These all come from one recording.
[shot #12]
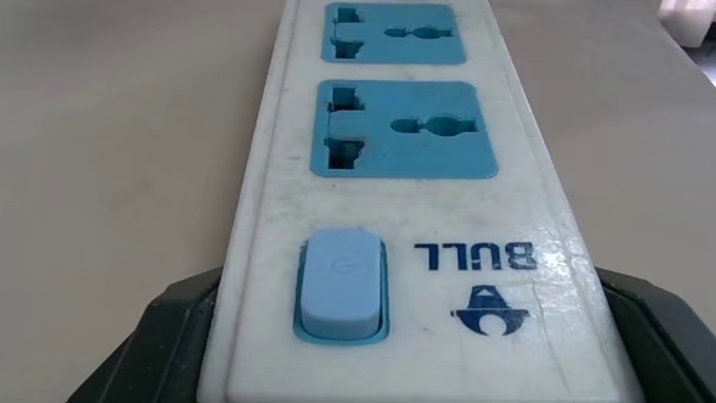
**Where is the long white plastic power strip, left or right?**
Right

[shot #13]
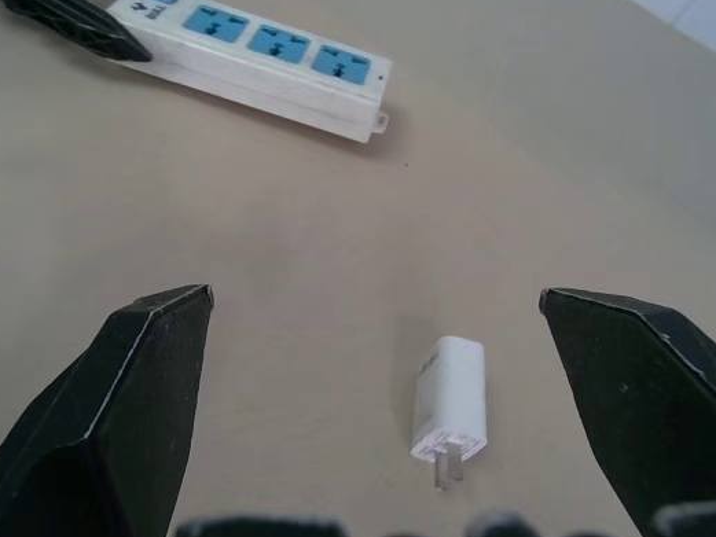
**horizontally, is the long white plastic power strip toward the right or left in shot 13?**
Left

